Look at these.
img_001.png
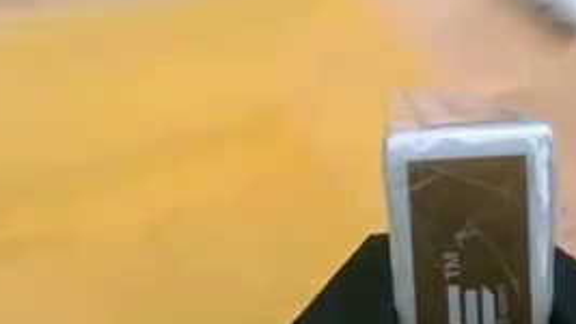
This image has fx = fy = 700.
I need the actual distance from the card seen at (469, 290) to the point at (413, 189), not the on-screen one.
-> 1.3cm.
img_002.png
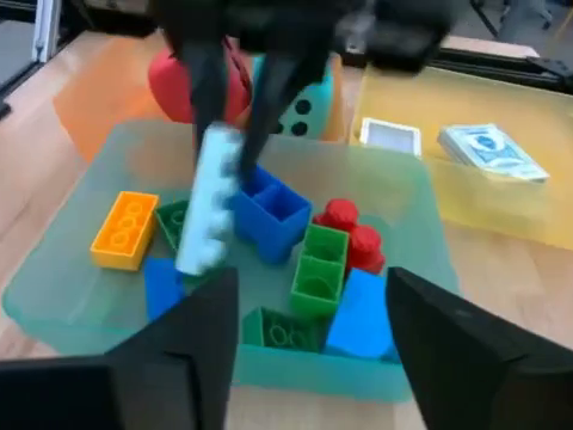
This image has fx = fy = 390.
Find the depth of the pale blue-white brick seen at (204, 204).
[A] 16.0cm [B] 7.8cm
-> A
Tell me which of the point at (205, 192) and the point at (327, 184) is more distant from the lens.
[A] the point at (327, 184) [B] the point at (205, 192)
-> A
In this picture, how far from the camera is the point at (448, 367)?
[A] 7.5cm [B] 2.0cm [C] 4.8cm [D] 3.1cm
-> A
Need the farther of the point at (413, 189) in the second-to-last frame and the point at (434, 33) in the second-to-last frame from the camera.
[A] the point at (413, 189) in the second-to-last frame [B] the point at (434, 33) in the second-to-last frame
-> B
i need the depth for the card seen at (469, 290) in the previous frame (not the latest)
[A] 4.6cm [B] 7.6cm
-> B
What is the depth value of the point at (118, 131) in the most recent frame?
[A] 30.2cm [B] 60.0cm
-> A
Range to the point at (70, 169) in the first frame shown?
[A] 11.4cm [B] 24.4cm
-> B
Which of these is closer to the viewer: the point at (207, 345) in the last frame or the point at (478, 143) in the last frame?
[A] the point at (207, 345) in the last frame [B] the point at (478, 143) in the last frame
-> A
